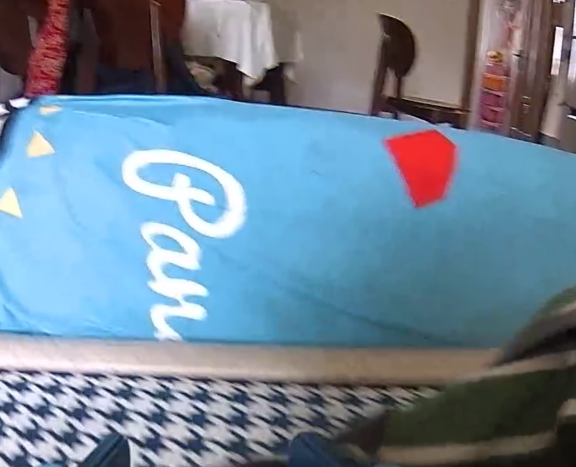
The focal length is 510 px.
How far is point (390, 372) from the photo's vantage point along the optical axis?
1.164ft

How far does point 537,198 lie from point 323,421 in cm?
25.4

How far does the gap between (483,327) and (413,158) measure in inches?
5.70

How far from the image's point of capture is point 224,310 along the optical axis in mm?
364

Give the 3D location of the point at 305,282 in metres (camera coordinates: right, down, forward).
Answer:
(0.012, 0.035, 0.368)

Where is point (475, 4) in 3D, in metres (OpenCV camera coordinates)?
(1.520, -1.865, 3.591)

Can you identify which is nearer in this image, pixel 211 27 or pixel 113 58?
pixel 113 58

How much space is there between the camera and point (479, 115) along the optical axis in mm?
4167

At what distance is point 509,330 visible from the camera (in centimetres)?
39.4

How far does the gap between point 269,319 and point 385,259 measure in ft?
0.318

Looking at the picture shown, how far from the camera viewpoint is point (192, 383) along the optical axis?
0.328 metres

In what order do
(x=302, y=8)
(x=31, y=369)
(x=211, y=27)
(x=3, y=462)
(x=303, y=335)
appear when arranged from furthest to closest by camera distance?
1. (x=302, y=8)
2. (x=211, y=27)
3. (x=303, y=335)
4. (x=31, y=369)
5. (x=3, y=462)

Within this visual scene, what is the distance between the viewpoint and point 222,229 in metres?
0.356

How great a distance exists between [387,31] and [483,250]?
2.214 meters

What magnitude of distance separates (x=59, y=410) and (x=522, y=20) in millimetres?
5025

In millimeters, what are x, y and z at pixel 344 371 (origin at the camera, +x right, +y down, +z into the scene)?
(41, 96, 350)

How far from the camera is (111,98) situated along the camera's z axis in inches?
14.45

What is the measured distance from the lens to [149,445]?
268 millimetres

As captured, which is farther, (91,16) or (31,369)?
(91,16)

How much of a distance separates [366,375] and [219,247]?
13.8cm

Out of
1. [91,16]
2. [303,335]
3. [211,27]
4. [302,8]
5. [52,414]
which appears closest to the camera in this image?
[52,414]

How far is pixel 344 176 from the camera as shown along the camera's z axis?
0.366 metres

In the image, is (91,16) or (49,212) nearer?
(49,212)
